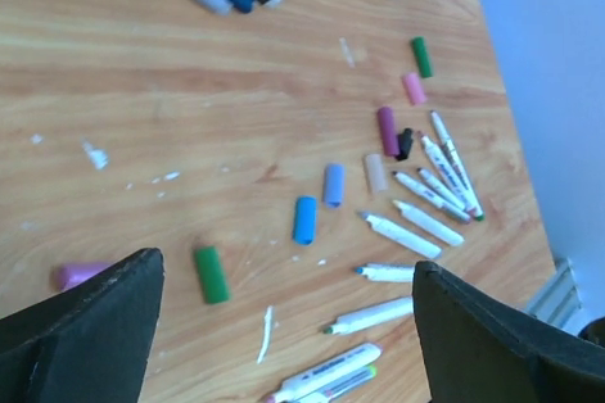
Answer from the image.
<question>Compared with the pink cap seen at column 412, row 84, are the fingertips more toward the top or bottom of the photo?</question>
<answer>bottom</answer>
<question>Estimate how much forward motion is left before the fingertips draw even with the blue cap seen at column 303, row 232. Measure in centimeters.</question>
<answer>11.4</answer>
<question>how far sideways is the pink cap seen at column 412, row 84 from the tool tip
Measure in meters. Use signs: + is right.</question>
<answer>+0.114</answer>
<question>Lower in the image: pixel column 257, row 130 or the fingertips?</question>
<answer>the fingertips</answer>
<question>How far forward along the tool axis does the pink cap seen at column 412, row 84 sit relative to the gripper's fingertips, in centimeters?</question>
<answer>32.0</answer>
